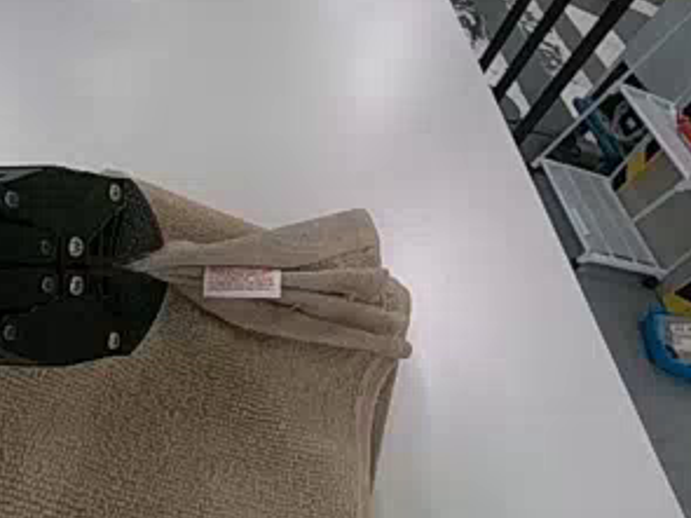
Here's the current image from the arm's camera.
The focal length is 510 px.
Input: The point at (553, 500) or the point at (654, 434): which one is nearer the camera?
Output: It looks like the point at (553, 500) is nearer.
Input: How far into the scene is the point at (556, 29), counting from the camera in millimetres? No need to be exact.
Output: Close to 3687 mm.
Input: For this image, is the point at (293, 312) less than 200 mm away from the camera? Reply YES or NO.
Output: NO
Input: Is the point at (5, 153) nearer to the camera than the point at (514, 12), or the other way round?
Output: The point at (5, 153) is closer to the camera.
